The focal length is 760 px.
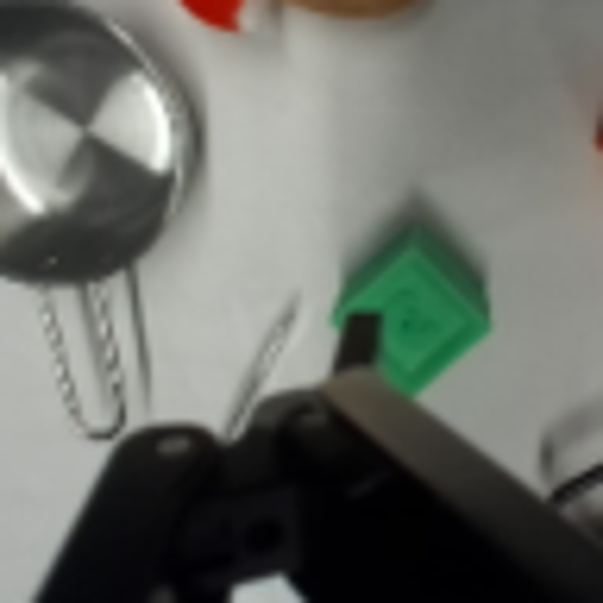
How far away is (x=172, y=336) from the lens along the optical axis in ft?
1.440

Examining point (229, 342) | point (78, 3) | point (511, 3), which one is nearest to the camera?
point (511, 3)

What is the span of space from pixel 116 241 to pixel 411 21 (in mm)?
181

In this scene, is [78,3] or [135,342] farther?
[135,342]

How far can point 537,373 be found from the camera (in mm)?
406

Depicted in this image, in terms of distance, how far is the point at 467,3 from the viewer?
1.145 feet

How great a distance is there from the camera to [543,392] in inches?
16.10

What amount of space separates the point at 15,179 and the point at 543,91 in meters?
0.273

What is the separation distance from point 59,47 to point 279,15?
0.109m

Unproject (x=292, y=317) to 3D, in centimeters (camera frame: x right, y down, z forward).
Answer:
(-0.4, 0.8, 42.2)

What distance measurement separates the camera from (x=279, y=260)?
41.2 cm

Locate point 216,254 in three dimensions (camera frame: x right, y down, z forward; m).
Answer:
(-0.044, -0.026, 0.418)

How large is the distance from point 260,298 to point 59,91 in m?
0.146

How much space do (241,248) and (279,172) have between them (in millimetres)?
46

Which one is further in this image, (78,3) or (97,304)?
(97,304)

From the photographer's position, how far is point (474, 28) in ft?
1.156

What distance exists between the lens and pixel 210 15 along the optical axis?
325 millimetres

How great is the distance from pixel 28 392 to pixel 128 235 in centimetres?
13.2

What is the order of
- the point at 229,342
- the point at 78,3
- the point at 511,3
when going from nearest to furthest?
the point at 511,3 < the point at 78,3 < the point at 229,342

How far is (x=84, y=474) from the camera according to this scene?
0.479m

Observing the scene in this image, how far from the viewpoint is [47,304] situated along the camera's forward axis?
439 mm

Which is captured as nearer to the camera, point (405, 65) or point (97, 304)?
point (405, 65)

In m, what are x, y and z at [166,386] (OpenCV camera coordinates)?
(-0.073, 0.046, 0.450)
